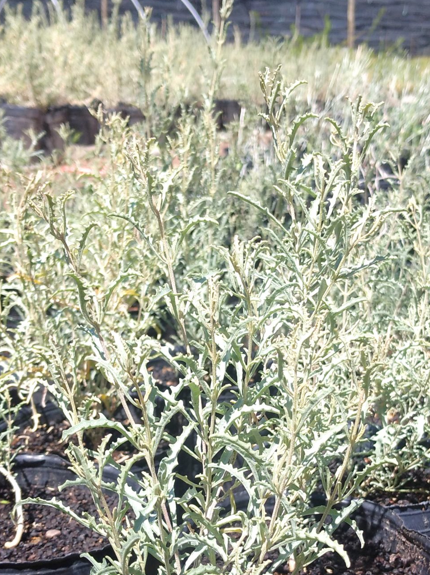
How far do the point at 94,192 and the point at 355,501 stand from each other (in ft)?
5.06

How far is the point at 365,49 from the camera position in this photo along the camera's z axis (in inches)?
321

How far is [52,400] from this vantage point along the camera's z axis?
2593 mm

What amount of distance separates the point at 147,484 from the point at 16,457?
104 centimetres

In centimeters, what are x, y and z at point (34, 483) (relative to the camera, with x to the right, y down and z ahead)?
(-50, 54, 223)

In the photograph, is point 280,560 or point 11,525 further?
point 11,525

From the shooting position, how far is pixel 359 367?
1.93 meters

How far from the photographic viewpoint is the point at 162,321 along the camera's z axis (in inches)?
131

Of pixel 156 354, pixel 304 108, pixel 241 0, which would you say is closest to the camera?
pixel 156 354

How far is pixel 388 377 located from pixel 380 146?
2321 mm

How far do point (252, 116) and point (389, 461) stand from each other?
2.25m

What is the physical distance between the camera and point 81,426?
1178 mm

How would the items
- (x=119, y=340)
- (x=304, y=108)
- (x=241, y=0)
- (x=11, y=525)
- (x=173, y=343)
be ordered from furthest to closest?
(x=241, y=0) → (x=304, y=108) → (x=173, y=343) → (x=11, y=525) → (x=119, y=340)

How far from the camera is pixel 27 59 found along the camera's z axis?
308 inches

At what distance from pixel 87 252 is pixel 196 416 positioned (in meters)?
1.35

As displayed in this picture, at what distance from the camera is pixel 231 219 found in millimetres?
3093

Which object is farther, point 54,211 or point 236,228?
point 236,228

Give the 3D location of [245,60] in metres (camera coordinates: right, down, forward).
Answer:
(0.32, -2.35, 8.72)

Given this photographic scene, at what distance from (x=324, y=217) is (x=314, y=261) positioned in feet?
0.30

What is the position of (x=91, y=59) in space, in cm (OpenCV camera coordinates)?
(-125, -229, 856)

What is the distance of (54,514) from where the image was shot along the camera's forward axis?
212 cm

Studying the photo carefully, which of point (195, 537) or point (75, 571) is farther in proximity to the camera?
point (75, 571)

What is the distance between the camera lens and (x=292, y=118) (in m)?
2.87
